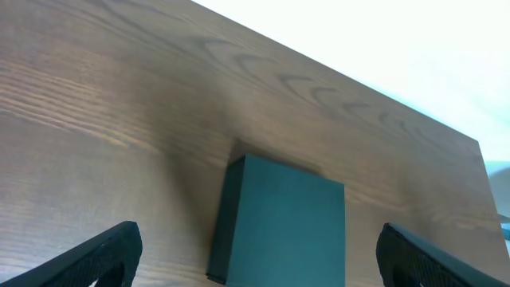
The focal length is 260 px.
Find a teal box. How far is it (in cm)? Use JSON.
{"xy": [279, 241], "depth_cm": 37.8}
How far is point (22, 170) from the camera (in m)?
0.34
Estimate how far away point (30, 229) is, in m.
0.32
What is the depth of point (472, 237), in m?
0.76
